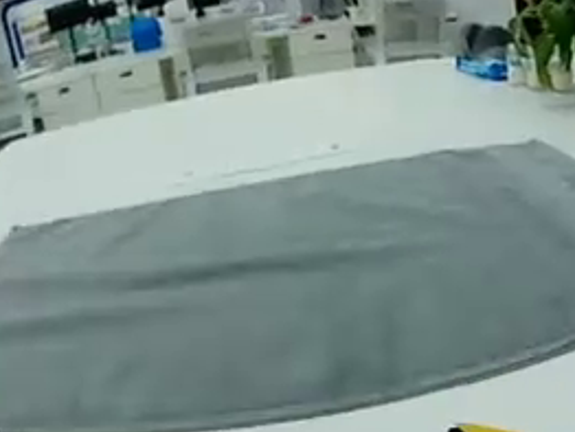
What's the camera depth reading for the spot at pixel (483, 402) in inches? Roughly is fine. 9 in.
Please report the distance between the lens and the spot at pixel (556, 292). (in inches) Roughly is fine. 12 in.
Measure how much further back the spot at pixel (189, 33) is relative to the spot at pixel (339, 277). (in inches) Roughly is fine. 92 in.
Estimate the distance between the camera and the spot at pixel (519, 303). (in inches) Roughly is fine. 12 in.
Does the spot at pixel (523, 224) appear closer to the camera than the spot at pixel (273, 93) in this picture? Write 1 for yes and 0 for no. 1
